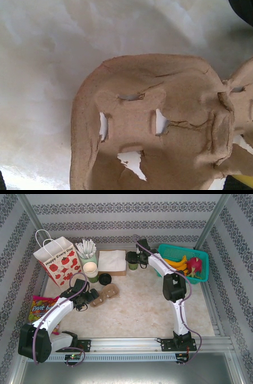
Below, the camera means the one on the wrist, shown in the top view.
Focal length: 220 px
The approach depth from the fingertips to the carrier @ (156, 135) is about 0.084 meters.
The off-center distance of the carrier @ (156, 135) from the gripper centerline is 0.035 meters to the right.
